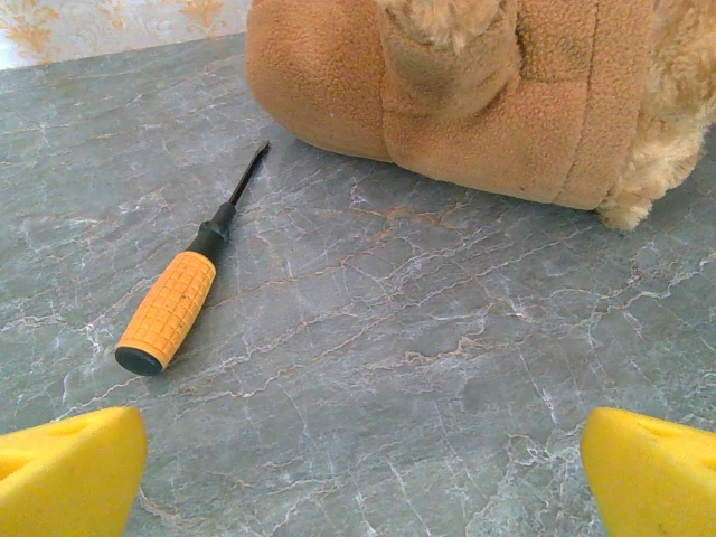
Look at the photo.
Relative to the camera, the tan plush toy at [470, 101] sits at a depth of 0.17 m.
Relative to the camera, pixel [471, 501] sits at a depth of 0.14 m.
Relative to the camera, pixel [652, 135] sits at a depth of 0.17 m.
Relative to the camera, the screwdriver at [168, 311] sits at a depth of 0.18 m.
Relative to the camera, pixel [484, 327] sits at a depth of 0.19 m.
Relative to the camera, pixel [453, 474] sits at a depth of 0.15 m.
